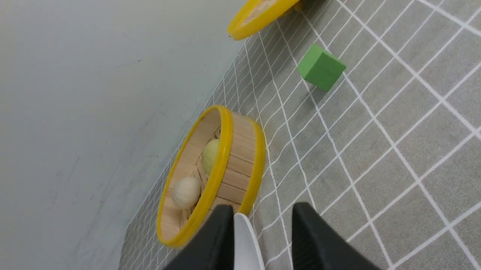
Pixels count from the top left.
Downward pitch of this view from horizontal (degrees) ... 21 deg
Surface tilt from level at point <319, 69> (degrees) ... 88 deg
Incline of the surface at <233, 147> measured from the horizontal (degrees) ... 86 deg
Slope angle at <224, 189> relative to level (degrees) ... 87 deg
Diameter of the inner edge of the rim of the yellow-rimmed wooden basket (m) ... 0.22 m
